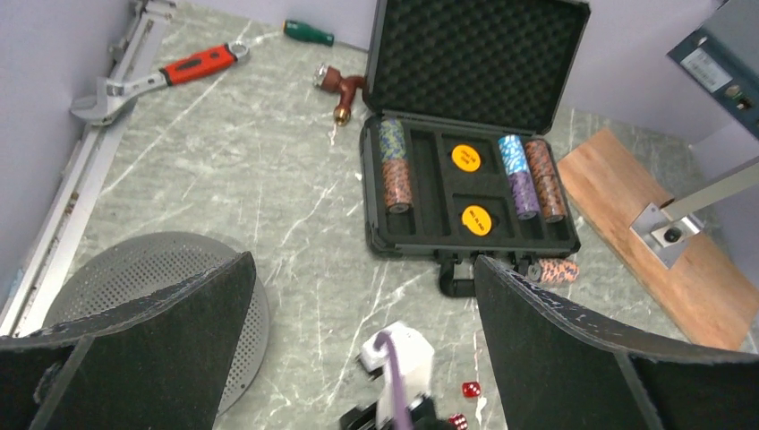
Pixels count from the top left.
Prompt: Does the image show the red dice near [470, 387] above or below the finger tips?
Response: below

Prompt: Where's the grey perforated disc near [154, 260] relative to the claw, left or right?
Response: left

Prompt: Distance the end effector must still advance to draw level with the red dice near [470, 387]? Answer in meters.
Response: 0.064 m

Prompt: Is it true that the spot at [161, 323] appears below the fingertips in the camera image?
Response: yes

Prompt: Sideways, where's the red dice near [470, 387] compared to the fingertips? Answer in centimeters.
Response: right 12.4 cm

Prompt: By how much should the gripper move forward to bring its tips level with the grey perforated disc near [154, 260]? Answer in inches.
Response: 5.2 in

